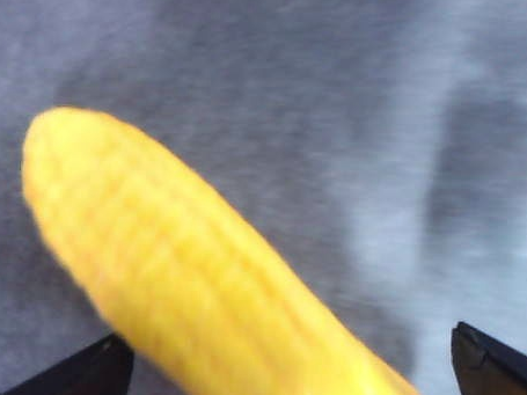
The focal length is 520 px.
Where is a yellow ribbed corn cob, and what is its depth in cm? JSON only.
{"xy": [170, 264], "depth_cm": 11.3}
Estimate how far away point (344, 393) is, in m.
0.127
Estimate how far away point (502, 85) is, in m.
0.171
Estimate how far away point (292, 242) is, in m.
0.159
